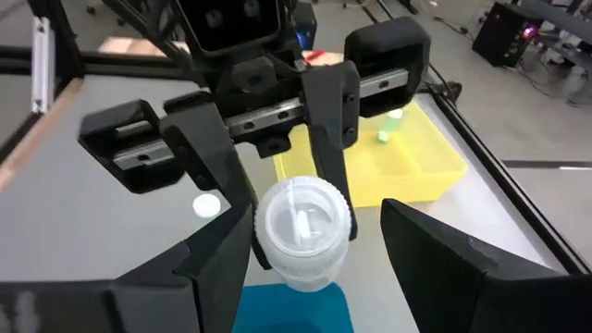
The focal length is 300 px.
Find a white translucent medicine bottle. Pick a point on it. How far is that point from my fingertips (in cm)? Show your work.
Where the fingertips would meet: at (323, 216), depth ~ 10.9 cm
White translucent medicine bottle: at (302, 218), depth ~ 9.7 cm
Ahead = object depth - fingertip depth = 9.7 - 10.9 = -1.2 cm
Right of the fingertips ~ -0.8 cm
Down from the fingertips ~ -0.1 cm
Distance = sqrt(ahead**2 + right**2 + down**2) = sqrt((-1.2)**2 + (-0.8)**2 + (-0.1)**2) = 1.4 cm
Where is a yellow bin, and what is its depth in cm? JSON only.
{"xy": [413, 160], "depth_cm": 48.1}
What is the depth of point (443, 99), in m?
0.631
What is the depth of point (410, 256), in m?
0.085
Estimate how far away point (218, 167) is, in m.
0.136
